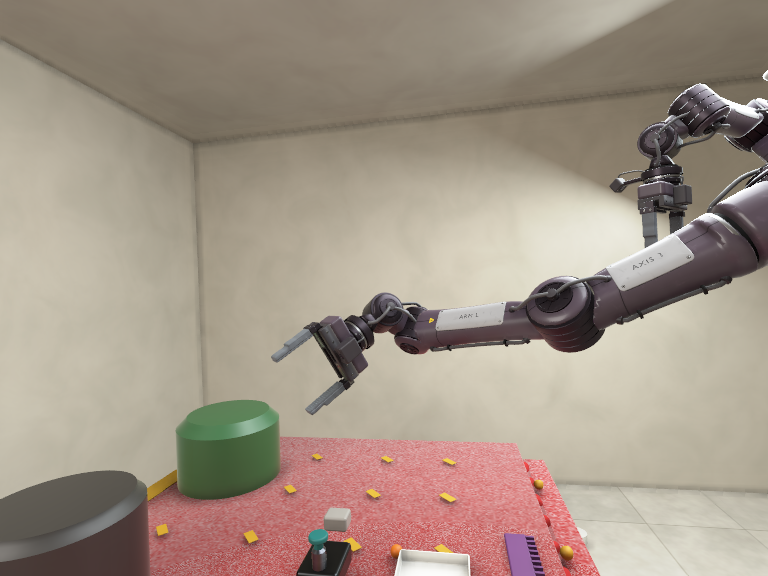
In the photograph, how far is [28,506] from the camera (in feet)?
2.217

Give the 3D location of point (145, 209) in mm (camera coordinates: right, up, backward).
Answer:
(-1506, 496, -2541)

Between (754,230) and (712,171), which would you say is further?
(712,171)

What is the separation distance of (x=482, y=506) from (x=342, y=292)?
6.425ft

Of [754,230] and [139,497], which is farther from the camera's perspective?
[139,497]

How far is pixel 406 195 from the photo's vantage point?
9.002 ft

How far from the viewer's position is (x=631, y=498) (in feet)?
7.779

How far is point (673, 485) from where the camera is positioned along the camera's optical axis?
8.054ft

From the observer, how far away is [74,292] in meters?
2.048

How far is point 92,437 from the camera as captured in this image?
2.114 m

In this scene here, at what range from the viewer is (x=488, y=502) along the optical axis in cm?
103.8

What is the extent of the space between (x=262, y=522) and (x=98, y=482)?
0.394m

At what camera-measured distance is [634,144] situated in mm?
2487

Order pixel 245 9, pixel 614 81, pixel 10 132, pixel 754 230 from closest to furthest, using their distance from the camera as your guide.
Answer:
pixel 754 230
pixel 245 9
pixel 10 132
pixel 614 81

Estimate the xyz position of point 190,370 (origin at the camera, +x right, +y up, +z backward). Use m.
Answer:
(-1.395, -0.595, -2.901)

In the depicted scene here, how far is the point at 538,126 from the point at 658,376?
173.0cm

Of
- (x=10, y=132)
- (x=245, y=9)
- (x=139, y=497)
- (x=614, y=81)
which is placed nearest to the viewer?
(x=139, y=497)

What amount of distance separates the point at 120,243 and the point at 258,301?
0.932 m

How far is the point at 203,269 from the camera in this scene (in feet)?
9.917

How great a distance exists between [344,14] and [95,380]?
2188mm

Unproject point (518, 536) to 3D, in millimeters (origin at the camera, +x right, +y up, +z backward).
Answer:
(294, -544, -880)

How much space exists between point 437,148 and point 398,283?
94.5 cm

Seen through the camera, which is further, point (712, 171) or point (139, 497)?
point (712, 171)
